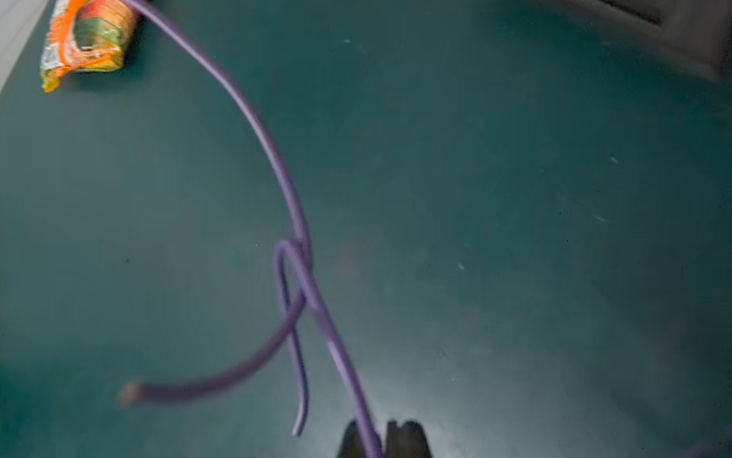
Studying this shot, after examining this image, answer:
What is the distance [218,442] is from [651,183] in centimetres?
19.2

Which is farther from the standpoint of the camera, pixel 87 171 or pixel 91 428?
pixel 87 171

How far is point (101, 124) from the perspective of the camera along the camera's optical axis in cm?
38.6

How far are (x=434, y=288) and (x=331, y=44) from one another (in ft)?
0.414

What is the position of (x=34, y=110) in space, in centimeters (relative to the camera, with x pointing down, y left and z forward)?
(-10.1, 29.5, 47.2)

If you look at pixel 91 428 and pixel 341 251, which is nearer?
pixel 341 251

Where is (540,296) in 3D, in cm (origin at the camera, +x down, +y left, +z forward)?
(1.8, -5.4, 16.8)

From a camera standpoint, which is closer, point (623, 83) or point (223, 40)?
point (623, 83)

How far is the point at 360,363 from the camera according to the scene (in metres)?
0.203

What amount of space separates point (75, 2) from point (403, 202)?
1.125 feet

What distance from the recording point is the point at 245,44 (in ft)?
0.973

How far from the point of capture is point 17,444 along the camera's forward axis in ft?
1.126

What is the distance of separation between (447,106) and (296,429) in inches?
5.04

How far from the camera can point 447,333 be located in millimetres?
184

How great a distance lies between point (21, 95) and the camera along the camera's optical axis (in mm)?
506

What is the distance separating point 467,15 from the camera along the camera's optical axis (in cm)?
20.7

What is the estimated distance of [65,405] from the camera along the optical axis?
32.2 cm

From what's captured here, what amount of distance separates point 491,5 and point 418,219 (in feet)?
0.274

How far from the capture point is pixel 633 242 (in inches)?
6.08

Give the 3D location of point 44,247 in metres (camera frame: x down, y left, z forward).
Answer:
(0.009, 0.228, 0.390)

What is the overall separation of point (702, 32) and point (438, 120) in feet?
0.322

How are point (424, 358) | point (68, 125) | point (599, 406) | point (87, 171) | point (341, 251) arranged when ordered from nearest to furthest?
point (599, 406) < point (424, 358) < point (341, 251) < point (87, 171) < point (68, 125)

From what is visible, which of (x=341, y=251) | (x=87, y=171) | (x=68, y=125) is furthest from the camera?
(x=68, y=125)
